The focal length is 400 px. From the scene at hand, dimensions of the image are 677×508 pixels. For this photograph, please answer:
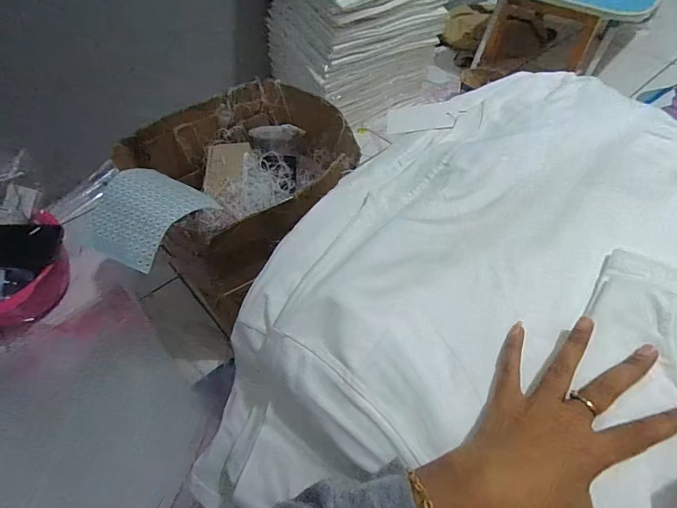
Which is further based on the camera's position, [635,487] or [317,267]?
[317,267]

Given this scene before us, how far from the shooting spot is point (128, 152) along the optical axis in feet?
1.93

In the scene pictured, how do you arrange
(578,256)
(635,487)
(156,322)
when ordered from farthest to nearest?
(156,322) → (578,256) → (635,487)

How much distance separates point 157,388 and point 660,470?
1.966 feet

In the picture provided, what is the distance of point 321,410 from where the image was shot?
335 mm

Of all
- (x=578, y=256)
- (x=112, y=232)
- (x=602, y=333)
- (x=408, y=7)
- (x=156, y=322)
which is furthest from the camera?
(x=408, y=7)

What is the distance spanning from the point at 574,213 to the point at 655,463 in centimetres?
20.2

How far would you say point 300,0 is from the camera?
2.977 feet

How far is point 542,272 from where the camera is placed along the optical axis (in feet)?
1.19

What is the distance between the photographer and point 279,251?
412mm

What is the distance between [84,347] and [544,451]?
2.338 ft

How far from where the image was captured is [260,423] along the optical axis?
39.4 centimetres

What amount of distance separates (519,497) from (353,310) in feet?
0.56

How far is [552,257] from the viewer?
0.37m

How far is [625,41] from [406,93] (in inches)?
31.08

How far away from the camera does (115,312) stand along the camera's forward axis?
723 millimetres

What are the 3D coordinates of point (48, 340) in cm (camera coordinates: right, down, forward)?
(-50.4, 15.0, 68.3)

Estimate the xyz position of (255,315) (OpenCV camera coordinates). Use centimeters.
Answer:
(-8.3, 6.1, 39.7)

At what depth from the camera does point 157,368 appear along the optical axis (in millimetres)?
631

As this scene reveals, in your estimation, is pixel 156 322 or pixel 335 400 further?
pixel 156 322

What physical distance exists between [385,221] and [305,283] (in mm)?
99

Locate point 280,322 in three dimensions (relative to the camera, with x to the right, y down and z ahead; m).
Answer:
(-0.054, 0.063, 0.367)
